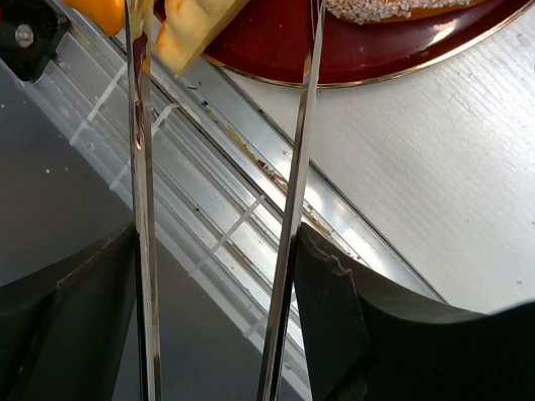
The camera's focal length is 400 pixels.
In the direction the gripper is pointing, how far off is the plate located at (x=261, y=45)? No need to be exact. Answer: That'd be 16 centimetres.
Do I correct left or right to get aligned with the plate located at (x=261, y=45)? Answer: That's right.
